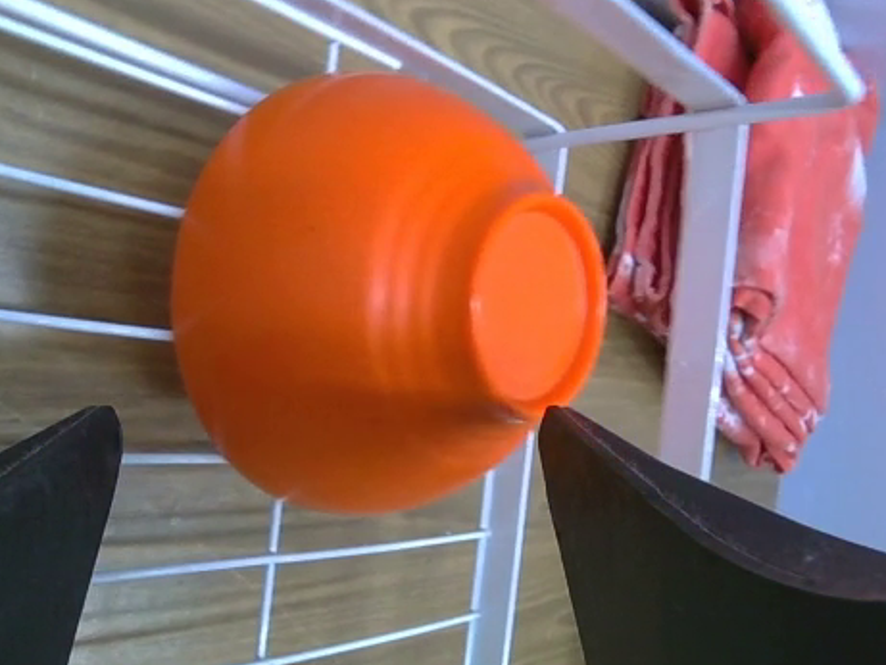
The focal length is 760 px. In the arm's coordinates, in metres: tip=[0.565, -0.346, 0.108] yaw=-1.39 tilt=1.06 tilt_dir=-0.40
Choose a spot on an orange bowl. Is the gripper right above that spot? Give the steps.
Orange bowl: pixel (389, 296)
Spot straight below the gripper: (313, 426)
Gap right in the picture ≈ 0.006 m
Gap up in the picture ≈ 0.025 m
Picture right, in the arm's axes = (cos(yaw), sin(yaw)) = (cos(-1.39), sin(-1.39)) = (0.180, -0.984)
Picture up, in the arm's axes = (-sin(yaw), cos(yaw)) = (0.984, 0.180)
Move = gap right · picture right + gap up · picture up = 0.006 · (0.180, -0.984) + 0.025 · (0.984, 0.180) = (0.026, -0.001) m
Target = tip + move = (0.565, -0.346) + (0.026, -0.001) = (0.591, -0.347) m
Distance to move = √(0.026² + (-0.001)²) = 0.026 m
Lined up (within 0.02 m)? 0.026 ≥ 0.02, so no
